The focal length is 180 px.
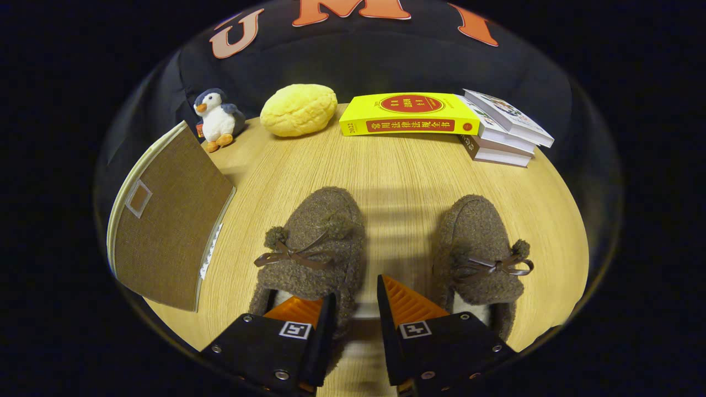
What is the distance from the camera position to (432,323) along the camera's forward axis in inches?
2.52

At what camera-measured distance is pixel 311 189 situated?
26.1 centimetres

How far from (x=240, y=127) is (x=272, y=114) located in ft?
0.78

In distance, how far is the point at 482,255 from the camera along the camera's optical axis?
110mm

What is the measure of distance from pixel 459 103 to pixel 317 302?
45.9cm

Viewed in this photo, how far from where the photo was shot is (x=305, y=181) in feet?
0.90

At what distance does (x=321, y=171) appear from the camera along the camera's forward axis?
28.4 cm

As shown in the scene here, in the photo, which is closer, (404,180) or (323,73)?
(404,180)

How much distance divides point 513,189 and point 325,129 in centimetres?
40.7

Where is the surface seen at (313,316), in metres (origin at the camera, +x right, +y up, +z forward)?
(-0.026, -0.075, 0.085)

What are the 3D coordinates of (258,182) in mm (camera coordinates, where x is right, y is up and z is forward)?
(-177, 47, 286)

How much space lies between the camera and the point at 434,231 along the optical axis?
20.2cm

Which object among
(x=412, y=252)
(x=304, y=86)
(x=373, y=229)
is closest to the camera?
(x=412, y=252)

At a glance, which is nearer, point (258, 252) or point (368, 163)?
point (258, 252)

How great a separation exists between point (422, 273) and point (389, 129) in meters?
0.28

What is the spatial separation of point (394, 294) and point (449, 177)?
22.1 cm

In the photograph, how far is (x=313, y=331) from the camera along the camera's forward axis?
0.215 feet

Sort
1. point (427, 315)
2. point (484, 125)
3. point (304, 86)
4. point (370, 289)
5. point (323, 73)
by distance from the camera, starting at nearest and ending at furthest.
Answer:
1. point (427, 315)
2. point (370, 289)
3. point (484, 125)
4. point (304, 86)
5. point (323, 73)

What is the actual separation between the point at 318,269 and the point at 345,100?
1.937 ft

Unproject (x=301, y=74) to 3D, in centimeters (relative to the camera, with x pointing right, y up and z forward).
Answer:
(-18.9, 49.9, 42.1)

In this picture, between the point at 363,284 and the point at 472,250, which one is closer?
the point at 472,250

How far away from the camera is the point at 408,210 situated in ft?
0.73

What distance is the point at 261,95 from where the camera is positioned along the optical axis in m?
0.50
